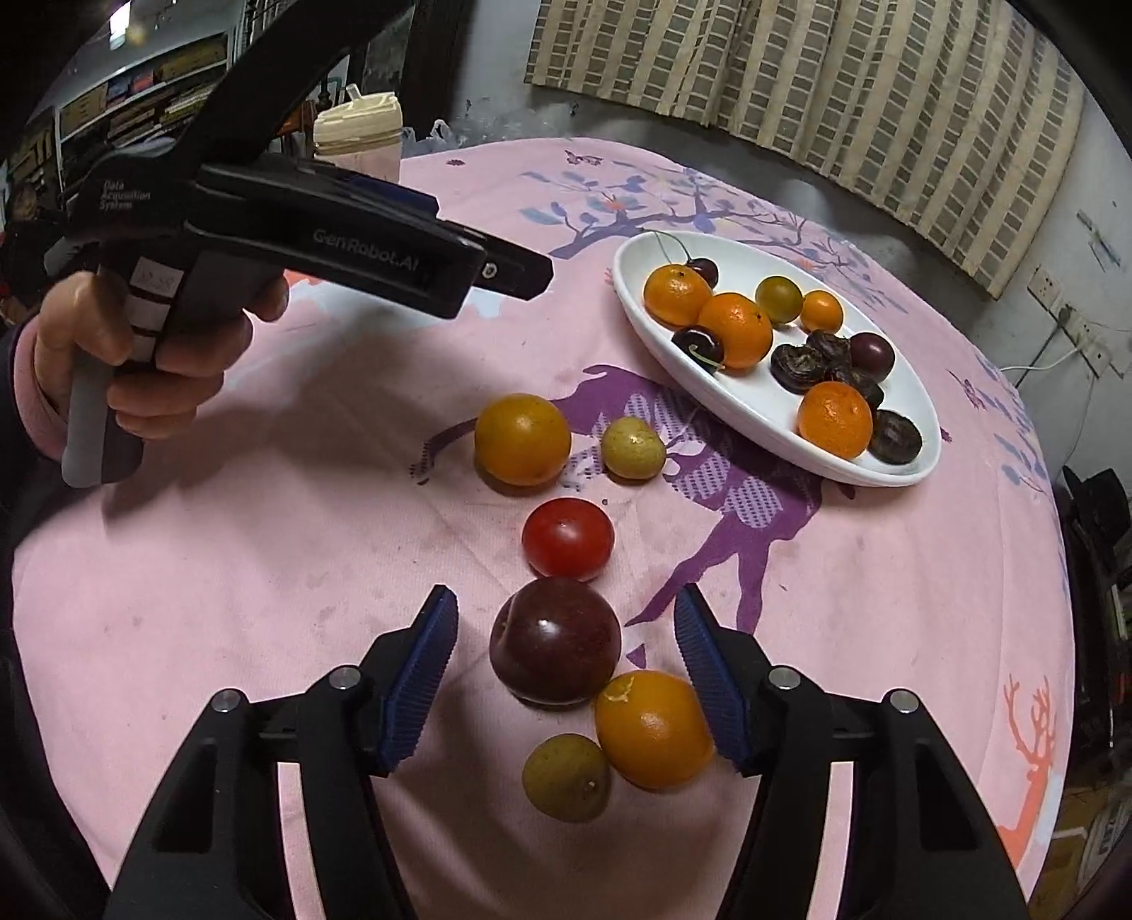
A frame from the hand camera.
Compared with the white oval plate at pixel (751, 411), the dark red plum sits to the left in the photo.
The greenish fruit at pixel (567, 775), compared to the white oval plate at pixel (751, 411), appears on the left side in the image.
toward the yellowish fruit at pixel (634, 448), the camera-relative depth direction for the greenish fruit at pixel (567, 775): farther
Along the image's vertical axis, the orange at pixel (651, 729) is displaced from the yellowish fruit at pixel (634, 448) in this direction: down.
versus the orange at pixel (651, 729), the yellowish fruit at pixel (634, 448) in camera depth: farther
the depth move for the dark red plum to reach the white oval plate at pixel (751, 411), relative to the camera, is farther
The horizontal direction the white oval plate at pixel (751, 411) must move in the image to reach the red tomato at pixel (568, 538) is left.
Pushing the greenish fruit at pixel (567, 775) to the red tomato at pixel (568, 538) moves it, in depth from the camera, farther
